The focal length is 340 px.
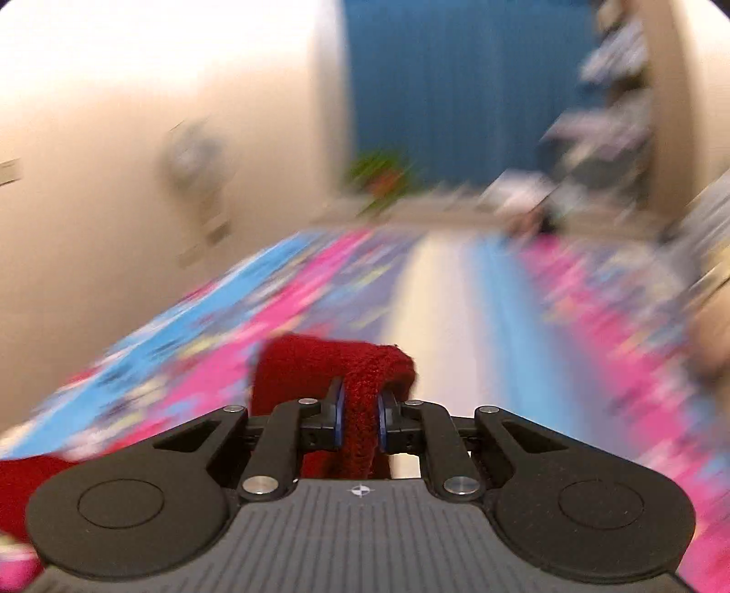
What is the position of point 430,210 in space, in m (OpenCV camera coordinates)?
(0.359, -0.490, 1.702)

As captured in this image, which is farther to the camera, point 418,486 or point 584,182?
point 584,182

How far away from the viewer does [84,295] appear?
1.168m

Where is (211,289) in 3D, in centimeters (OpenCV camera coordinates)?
(-42.6, -4.4, 91.5)

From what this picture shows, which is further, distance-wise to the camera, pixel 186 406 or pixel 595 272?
pixel 595 272

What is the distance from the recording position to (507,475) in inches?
2.39

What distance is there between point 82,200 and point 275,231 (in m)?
1.114

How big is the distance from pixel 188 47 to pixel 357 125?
1315 mm

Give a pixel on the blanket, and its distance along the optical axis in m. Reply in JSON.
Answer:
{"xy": [593, 346], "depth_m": 0.539}

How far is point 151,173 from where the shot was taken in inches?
58.32

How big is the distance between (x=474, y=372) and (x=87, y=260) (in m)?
1.589

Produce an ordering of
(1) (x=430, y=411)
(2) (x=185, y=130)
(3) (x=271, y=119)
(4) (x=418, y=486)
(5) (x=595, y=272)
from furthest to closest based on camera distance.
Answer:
(3) (x=271, y=119), (2) (x=185, y=130), (5) (x=595, y=272), (1) (x=430, y=411), (4) (x=418, y=486)

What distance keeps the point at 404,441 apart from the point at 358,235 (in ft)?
4.234

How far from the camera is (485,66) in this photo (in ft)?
5.754

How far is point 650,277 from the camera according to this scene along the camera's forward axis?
0.808 m

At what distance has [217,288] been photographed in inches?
36.26

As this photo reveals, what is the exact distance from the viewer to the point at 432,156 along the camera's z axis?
2148 millimetres

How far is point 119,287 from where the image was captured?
1.374 metres
